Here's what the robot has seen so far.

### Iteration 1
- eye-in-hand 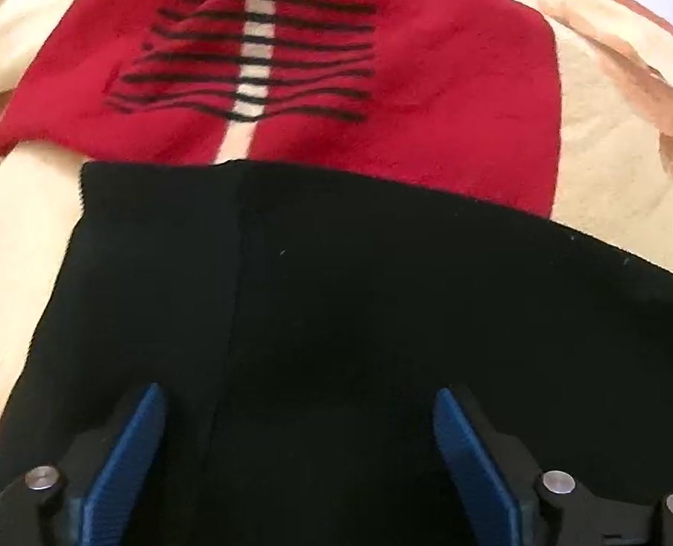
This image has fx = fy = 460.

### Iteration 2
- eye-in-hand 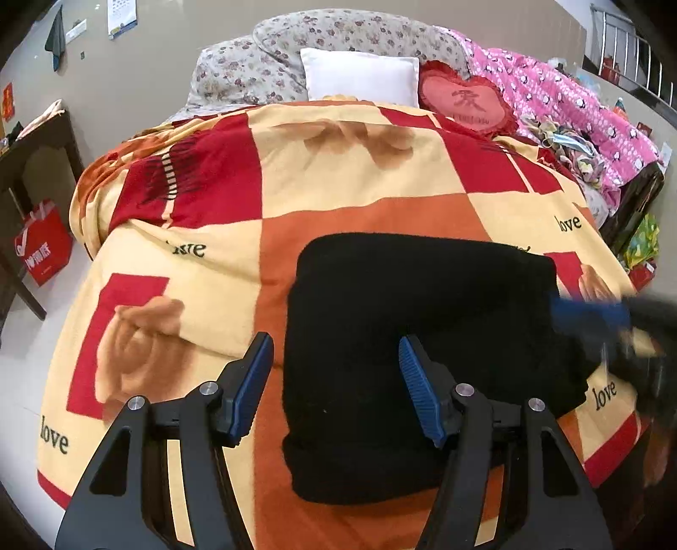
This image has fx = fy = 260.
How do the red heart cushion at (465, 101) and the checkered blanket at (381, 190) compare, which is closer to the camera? checkered blanket
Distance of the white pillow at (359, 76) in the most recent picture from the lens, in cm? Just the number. 63.4
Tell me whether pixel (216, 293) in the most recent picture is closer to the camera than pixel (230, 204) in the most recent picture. yes
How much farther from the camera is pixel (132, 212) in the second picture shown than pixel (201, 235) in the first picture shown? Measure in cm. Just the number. 12.4
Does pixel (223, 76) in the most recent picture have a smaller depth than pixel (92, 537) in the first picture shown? no
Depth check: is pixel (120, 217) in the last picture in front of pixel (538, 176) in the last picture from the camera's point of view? yes
